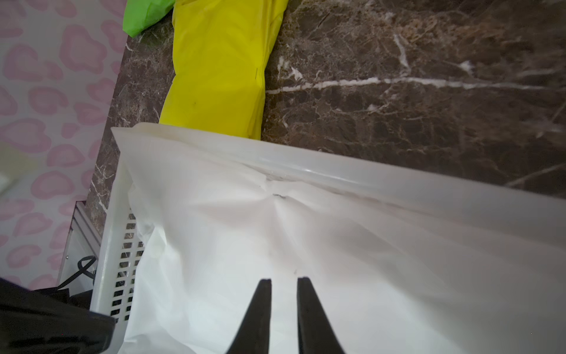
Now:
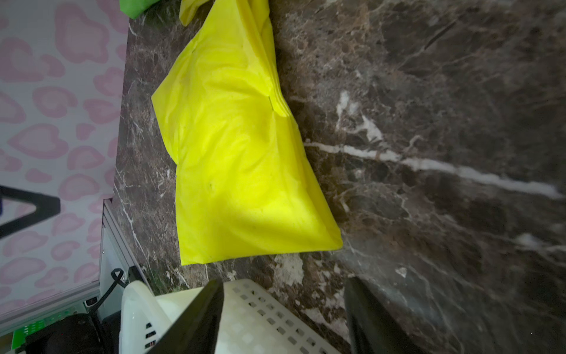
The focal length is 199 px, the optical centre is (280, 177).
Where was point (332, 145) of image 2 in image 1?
[276, 89]
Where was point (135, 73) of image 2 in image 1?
[128, 78]
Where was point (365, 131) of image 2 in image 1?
[293, 75]
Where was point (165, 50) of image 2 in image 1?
[158, 57]
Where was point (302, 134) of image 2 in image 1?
hidden
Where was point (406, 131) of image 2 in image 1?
[314, 70]
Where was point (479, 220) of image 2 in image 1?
[351, 105]
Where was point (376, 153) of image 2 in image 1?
[300, 86]
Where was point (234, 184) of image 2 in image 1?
[210, 116]
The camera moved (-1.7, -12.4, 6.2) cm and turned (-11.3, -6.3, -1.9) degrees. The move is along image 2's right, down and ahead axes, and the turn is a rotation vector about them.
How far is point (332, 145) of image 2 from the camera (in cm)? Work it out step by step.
In image 1: (276, 89)
Lens distortion: small
Without the rotation = (276, 89) rotated by (11.3, 6.3, 1.9) degrees = (303, 37)
Disparity in y = 37 - 145 = -108 px
Pixels from centre = 37 - 177 = -140 px
Depth = (focal length × move down - pixels from centre × move ahead) / disparity = (199 × (-12.4) - (-140) × 6.2) / (-108) = (-2467.6 - (-868)) / (-108) = -1599.6 / (-108) = 14.8 cm
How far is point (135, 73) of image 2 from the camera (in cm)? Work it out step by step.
In image 1: (128, 78)
Lens distortion: small, but non-square pixels can throw off triangulation
Depth by eye ≈ 36.5 cm
